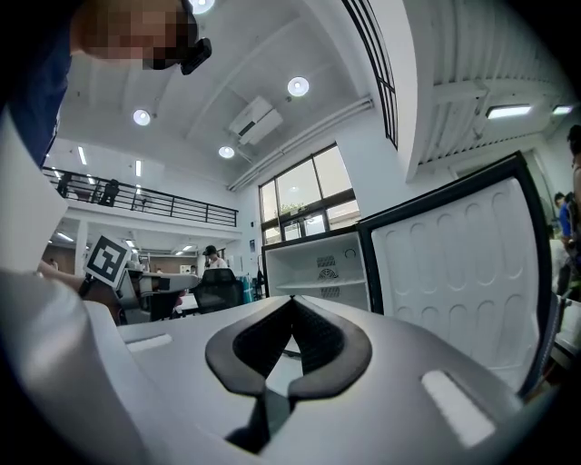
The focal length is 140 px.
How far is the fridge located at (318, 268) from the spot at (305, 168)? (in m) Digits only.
3.96

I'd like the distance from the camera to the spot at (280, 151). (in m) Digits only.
3.80

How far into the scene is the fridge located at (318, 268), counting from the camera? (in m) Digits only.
0.64

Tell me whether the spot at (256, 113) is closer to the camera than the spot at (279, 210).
Yep.

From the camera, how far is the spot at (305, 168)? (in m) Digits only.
4.00

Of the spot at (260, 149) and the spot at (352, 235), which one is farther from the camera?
spot at (260, 149)

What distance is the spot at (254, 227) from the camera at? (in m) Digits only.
4.65

